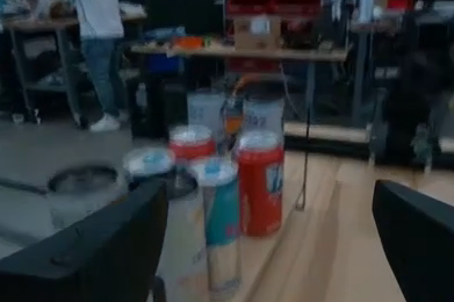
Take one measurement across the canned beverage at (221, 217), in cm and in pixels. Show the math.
Actual size ~ 14.4 cm
Edge pixels: (212, 157), (233, 294)
Size in the image = sqrt((233 - 212)**2 + (294 - 157)**2) = 139 px
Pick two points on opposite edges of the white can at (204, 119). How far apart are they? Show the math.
Actual size ~ 5.1 cm
Edge pixels: (189, 119), (224, 120)
Size in the image = sqrt((224 - 189)**2 + (120 - 119)**2) = 35 px
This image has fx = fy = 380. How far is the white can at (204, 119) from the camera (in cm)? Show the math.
Depth = focal length * actual size / size in the image = 380 * 5.1 / 35 = 55.4 cm
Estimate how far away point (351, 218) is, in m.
0.60
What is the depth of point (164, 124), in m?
3.28
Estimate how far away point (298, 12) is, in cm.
372.3
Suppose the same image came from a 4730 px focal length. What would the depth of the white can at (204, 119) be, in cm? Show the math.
Depth = focal length * actual size / size in the image = 4730 * 5.1 / 35 = 689.2 cm
